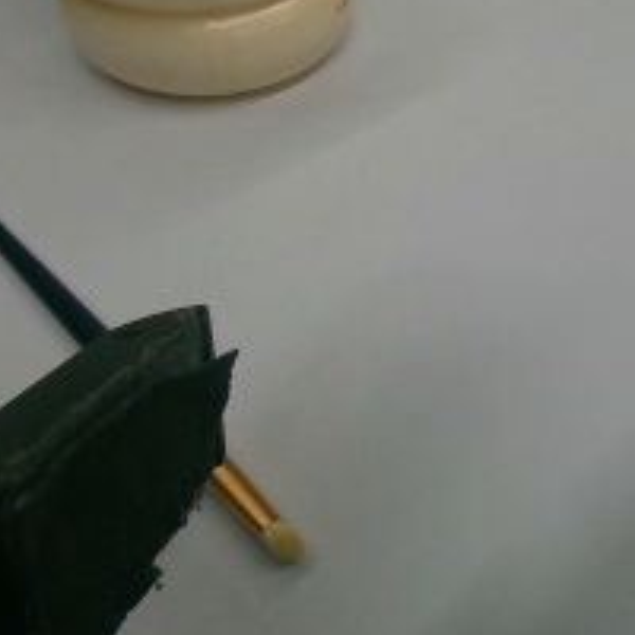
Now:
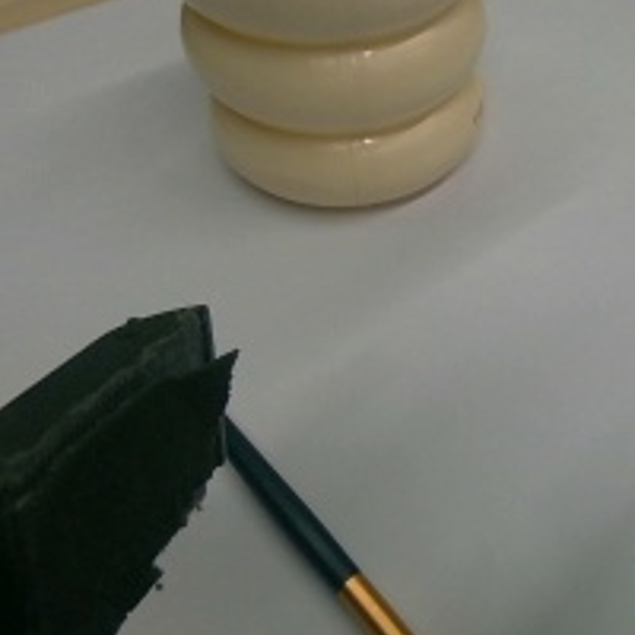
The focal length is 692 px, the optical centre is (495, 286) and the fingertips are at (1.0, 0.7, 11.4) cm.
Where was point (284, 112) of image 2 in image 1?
out of view
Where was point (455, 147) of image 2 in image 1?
[320, 36]
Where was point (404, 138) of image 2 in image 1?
[260, 18]
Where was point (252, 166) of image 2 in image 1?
[99, 50]
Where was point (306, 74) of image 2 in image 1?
out of view
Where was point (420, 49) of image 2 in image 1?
out of view
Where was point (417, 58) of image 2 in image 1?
out of view
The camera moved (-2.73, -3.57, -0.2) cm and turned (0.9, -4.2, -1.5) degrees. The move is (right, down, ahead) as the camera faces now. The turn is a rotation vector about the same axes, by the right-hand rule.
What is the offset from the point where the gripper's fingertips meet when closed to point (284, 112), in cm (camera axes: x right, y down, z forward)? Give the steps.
Same point in image 1: out of view, so can't triangulate
Estimated depth ≈ 21.3 cm
Right of the camera = (x - centre x) · depth / focal length = (284 - 495) · 21.3 / 692 = -6.5 cm
Down from the camera = (y - centre y) · depth / focal length = (112 - 286) · 21.3 / 692 = -5.4 cm
Offset = (right, down, depth) - fingertips = (-6.5, -5.4, 21.3) - (1.0, 0.7, 11.4) = (-7.5, -6.1, 9.9) cm
Is that point where the fingertips would close? no
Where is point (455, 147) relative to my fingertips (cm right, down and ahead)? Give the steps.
Same point in image 1: (320, 36)
Lens distortion: small
Without the rotation = (320, 36) rotated by (-0.9, 4.2, 1.5) degrees = (380, 48)
Parallax in y = 48 - 147 = -99 px
Pixels from centre = 48 - 286 = -238 px
Depth = (focal length · move down - pixels from centre · move ahead) / parallax = (692 · (-3.57) - (-238) · (-0.2)) / (-99) = (-2470.44 - 47.6) / (-99) = -2518.04 / (-99) = 25.4 cm
Right of the camera = (x - centre x) · depth / focal length = (455 - 495) · 25.4 / 692 = -1.5 cm
Down from the camera = (y - centre y) · depth / focal length = (147 - 286) · 25.4 / 692 = -5.1 cm
Offset = (right, down, depth) - fingertips = (-1.5, -5.1, 25.4) - (1.0, 0.7, 11.4) = (-2.5, -5.8, 14.0) cm
Is that point where the fingertips would close? no
